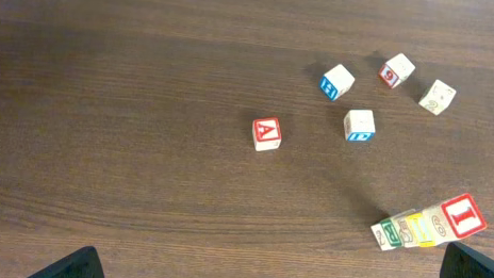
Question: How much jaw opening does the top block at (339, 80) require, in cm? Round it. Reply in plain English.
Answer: Probably around 4 centimetres.

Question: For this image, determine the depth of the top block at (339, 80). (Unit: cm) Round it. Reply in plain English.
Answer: I'd say 45 centimetres.

